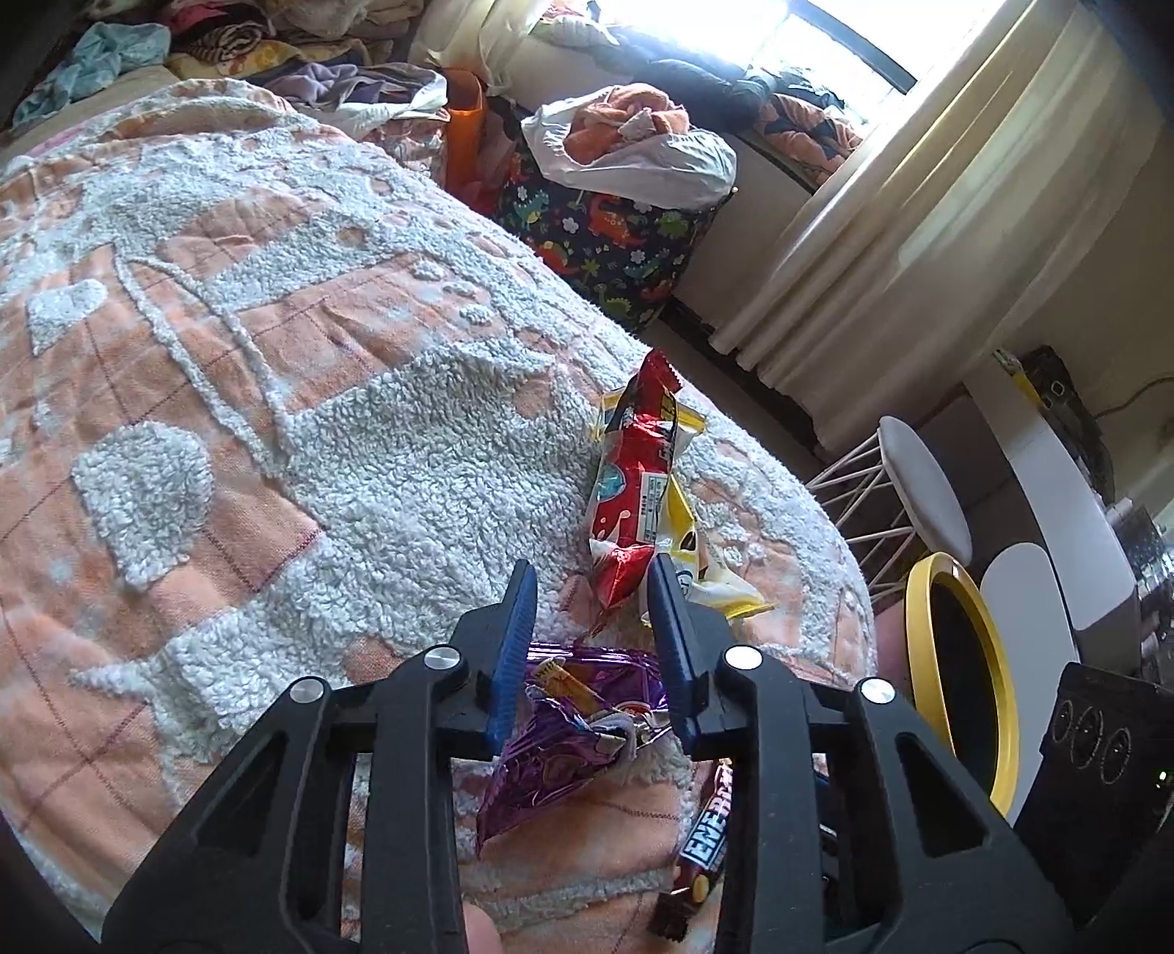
> To get the red wrapper near (x=642, y=428) sharp after focusing on the purple wrapper near (x=556, y=753), would the focus have to move closer in?
no
> With y growing downward, would a filter keeping objects whose y is greater than the y of the purple wrapper near (x=556, y=753) keep the red wrapper near (x=642, y=428)?
no
